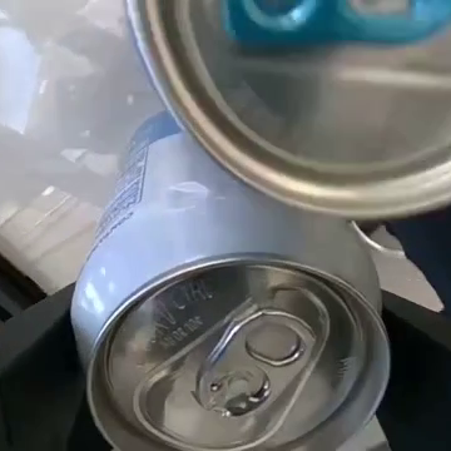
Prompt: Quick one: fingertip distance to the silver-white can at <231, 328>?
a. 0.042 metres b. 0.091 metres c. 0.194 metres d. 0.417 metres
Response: a

